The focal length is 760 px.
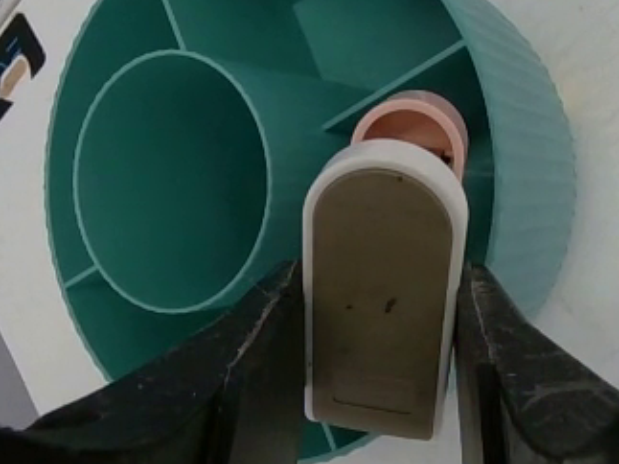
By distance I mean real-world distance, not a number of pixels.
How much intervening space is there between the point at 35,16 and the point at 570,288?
0.296 m

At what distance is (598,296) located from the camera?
0.239 metres

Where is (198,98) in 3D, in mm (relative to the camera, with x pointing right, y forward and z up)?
(-29, 206, 36)

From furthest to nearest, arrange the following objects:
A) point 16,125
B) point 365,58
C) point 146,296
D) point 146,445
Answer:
point 16,125
point 365,58
point 146,296
point 146,445

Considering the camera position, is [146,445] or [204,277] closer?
[146,445]

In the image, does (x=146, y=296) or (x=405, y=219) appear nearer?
(x=405, y=219)

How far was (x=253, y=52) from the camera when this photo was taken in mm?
237

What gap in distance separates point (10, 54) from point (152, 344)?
8.92 inches

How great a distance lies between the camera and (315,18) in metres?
0.268

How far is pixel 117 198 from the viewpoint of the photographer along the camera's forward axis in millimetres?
204

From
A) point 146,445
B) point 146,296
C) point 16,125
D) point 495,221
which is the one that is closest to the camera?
point 146,445

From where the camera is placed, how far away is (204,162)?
0.220m

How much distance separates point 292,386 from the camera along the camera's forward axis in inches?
5.30

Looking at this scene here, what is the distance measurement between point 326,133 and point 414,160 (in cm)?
5.8

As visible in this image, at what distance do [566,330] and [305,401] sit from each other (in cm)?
12.7

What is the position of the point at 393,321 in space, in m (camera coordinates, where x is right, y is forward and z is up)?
(0.016, 0.140, -0.017)

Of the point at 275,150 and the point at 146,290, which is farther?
the point at 146,290

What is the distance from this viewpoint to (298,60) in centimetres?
26.1

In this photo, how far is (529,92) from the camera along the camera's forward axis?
0.190 m

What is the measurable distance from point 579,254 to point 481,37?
103mm

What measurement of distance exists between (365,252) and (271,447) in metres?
0.038

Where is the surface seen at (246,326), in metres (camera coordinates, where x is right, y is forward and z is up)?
(-0.009, 0.111, -0.014)

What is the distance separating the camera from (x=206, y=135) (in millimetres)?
217
